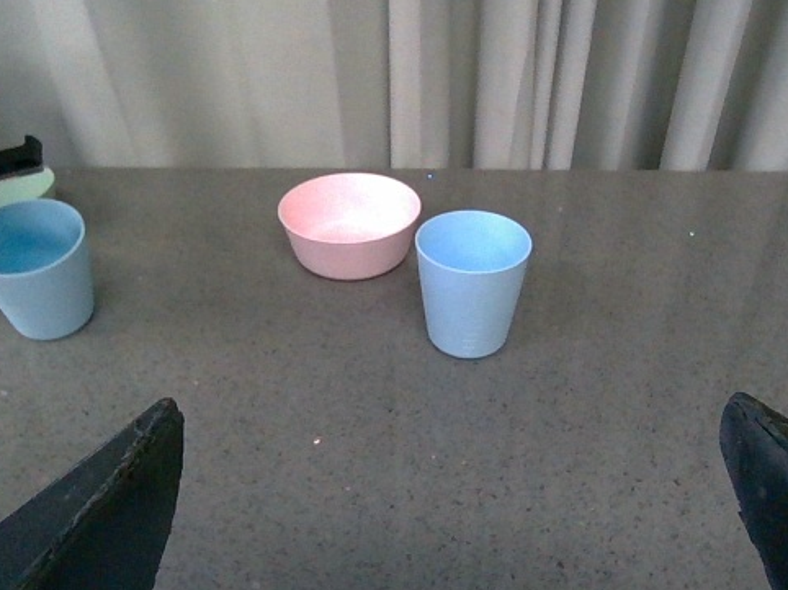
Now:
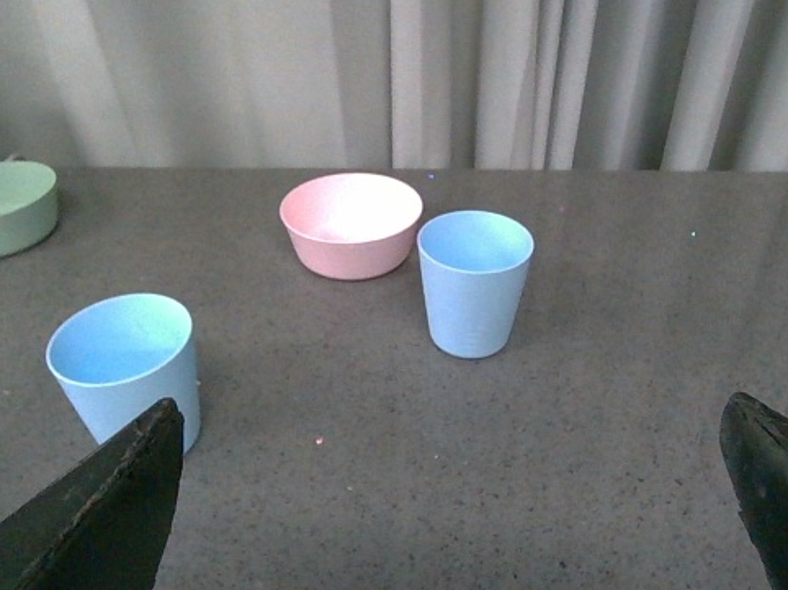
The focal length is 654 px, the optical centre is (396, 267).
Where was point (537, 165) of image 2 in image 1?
[535, 165]
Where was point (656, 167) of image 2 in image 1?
[655, 167]
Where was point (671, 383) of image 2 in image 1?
[669, 383]
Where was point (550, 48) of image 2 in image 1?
[548, 47]
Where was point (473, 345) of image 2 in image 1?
[471, 345]
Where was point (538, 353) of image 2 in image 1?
[536, 353]
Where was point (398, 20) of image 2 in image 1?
[396, 19]
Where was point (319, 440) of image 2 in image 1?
[317, 440]
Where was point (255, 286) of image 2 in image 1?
[253, 286]
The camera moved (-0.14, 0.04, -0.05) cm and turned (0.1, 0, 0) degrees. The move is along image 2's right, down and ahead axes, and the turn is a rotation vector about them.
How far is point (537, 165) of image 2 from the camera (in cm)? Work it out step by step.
In image 1: (535, 165)
Lens distortion: small
Without the rotation = (535, 165) rotated by (-0.1, 0, 0) degrees = (535, 166)
Parallax in x = 535 - 537 = -2 px, too small to triangulate
Depth ≈ 71.7 cm
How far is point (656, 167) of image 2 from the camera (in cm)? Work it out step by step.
In image 1: (655, 167)
Lens distortion: small
Without the rotation = (655, 167) rotated by (-0.1, 0, 0) degrees = (655, 168)
Parallax in x = 655 - 656 = -1 px, too small to triangulate
Depth ≈ 74.2 cm
